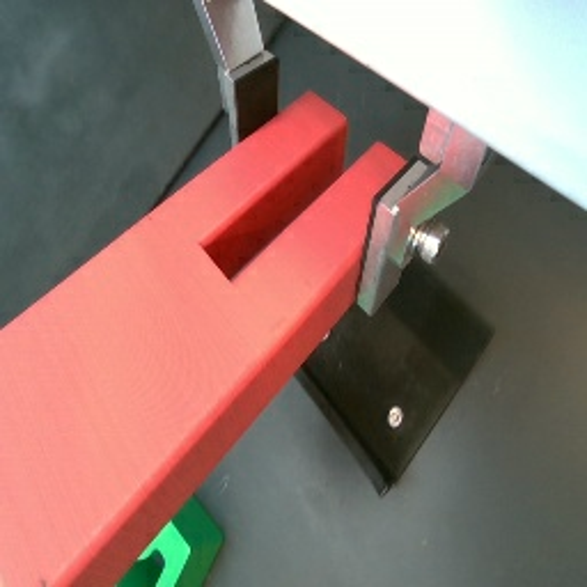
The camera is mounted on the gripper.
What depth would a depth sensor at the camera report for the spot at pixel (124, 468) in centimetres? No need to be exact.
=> around 9 cm
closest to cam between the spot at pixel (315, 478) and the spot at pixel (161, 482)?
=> the spot at pixel (161, 482)
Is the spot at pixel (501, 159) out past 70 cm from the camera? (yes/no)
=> no
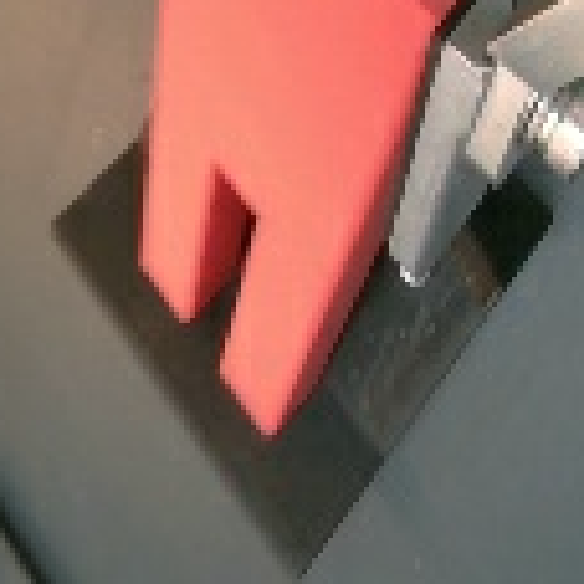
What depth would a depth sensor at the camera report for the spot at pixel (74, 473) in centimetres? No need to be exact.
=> around 33 cm
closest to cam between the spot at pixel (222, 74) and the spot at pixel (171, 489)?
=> the spot at pixel (222, 74)
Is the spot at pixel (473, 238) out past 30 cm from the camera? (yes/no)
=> no
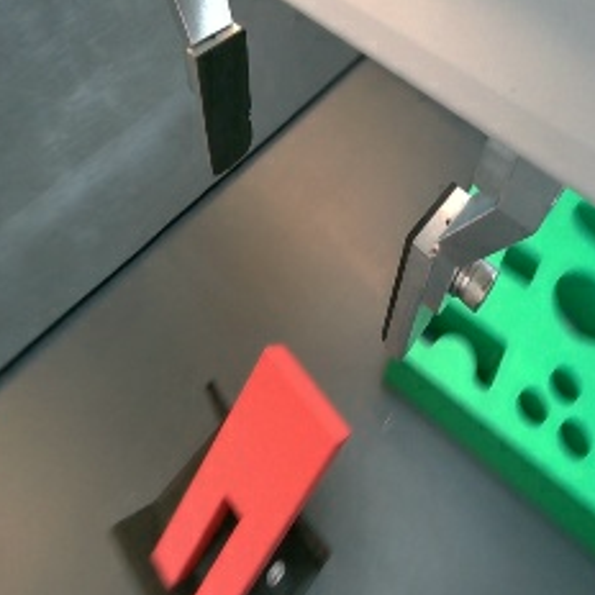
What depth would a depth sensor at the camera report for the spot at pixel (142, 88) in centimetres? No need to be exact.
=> around 40 cm
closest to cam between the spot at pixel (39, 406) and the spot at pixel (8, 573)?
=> the spot at pixel (8, 573)
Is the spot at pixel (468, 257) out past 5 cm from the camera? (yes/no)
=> yes
